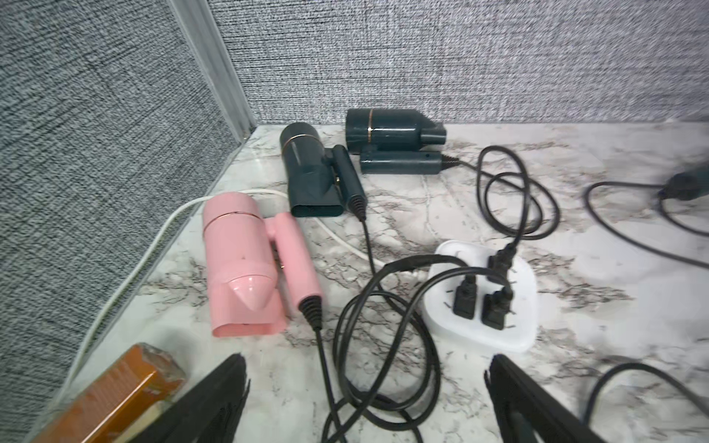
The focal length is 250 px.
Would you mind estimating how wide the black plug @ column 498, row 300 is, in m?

It's about 0.021 m across.

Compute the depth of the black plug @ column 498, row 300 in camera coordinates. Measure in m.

I'd estimate 0.197 m.

